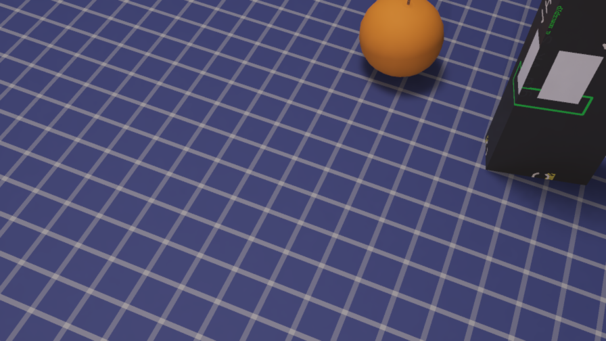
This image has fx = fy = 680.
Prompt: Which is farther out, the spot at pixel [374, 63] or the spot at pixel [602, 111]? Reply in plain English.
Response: Comparing how far the spot at pixel [374, 63] and the spot at pixel [602, 111] are from the camera, the farther is the spot at pixel [374, 63].

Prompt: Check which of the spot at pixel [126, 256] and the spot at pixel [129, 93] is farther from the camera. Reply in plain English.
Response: Looking at the spot at pixel [126, 256] and the spot at pixel [129, 93], the one further back is the spot at pixel [129, 93].

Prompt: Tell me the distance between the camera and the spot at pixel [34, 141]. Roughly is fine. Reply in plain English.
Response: The distance between the lens and the spot at pixel [34, 141] is 58 cm.

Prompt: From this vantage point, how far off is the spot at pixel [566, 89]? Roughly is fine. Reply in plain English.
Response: Along the camera's viewing axis, the spot at pixel [566, 89] is 50 cm out.

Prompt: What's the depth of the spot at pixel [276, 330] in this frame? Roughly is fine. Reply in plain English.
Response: The spot at pixel [276, 330] lies at roughly 48 cm from the camera.

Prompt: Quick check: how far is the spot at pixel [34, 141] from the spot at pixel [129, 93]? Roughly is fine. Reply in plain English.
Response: The vector from the spot at pixel [34, 141] to the spot at pixel [129, 93] has a length of 9 cm.

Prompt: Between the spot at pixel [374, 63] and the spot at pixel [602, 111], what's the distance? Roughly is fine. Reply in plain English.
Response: A straight line from the spot at pixel [374, 63] to the spot at pixel [602, 111] would be 20 cm long.

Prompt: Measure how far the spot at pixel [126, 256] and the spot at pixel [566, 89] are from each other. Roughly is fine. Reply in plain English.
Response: As the crow flies, the spot at pixel [126, 256] to the spot at pixel [566, 89] is 35 cm.

